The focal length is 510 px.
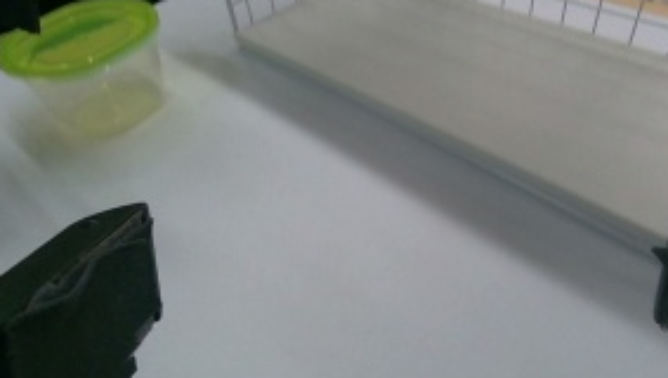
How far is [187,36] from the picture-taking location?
1.509ft

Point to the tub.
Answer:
[83, 60]

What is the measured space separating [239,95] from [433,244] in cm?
19.6

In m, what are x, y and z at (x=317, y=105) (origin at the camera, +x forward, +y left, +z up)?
(0.361, 0.011, 0.059)

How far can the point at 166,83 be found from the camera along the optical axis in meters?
0.41

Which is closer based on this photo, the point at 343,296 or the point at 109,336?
the point at 109,336

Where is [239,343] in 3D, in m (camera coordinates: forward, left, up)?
(0.239, 0.043, -0.071)

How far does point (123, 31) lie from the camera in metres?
0.35

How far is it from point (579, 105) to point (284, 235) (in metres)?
0.19

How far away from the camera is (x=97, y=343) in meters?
0.07

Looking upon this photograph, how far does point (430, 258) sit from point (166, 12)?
1.254 ft

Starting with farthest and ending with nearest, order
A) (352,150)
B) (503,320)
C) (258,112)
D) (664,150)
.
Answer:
(258,112), (352,150), (664,150), (503,320)

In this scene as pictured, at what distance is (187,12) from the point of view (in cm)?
49.6

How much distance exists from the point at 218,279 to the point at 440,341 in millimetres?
116

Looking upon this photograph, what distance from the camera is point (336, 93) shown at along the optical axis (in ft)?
1.19

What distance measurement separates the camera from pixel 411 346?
225mm

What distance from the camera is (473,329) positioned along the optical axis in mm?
226
